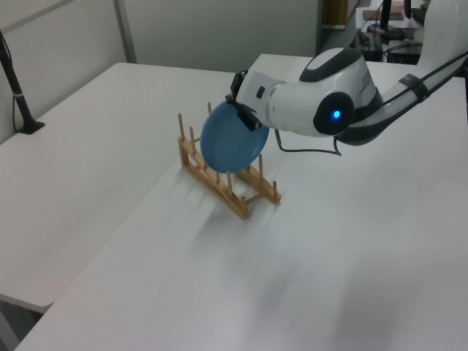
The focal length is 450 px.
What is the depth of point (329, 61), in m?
0.732
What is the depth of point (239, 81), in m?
0.909
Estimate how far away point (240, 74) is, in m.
0.899
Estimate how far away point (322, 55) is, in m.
0.770
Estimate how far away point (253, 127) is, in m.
0.941
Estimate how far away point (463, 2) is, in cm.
70.9
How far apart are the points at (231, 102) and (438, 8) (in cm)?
43.4
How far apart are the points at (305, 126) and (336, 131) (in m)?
0.049
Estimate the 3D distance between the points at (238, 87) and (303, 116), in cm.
27.7
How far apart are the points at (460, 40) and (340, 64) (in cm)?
20.2
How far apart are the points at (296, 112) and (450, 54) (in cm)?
28.4
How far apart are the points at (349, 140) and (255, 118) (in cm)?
18.4
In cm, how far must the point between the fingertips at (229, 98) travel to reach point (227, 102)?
1.7
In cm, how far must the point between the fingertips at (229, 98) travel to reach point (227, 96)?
1.9
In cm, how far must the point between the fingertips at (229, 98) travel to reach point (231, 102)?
3.1
